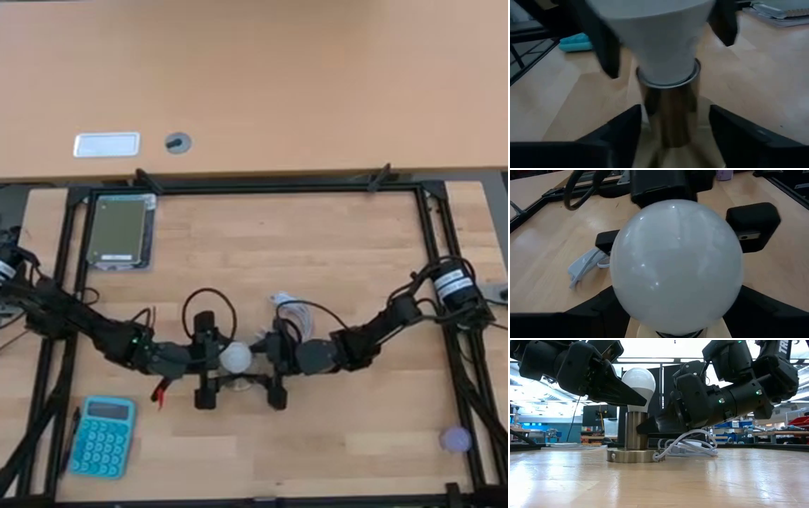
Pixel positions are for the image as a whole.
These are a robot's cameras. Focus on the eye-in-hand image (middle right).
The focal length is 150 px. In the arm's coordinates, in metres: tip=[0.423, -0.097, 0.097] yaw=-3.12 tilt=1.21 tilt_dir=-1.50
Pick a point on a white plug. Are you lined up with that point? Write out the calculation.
White plug: at (583, 264)
Where the gripper would land if lowered straight down: (674, 281)
Gap right in the picture ≈ -0.148 m
Gap up in the picture ≈ 0.108 m
Picture right, in the arm's axes = (cos(yaw), sin(yaw)) = (cos(-3.12), sin(-3.12)) = (-1.000, -0.022)
Picture up, in the arm's axes = (-sin(yaw), cos(yaw)) = (0.022, -1.000)
Move = gap right * picture right + gap up * picture up = -0.148 * (-1.000, -0.022) + 0.108 * (0.022, -1.000) = (0.150, -0.105) m
Goal = tip + move = (0.423, -0.097) + (0.150, -0.105) = (0.573, -0.202) m
Length of the move = sqrt(0.150^2 + (-0.105)^2) = 0.183 m
Lined up (within 0.02 m)? 0.183 >= 0.02, so no
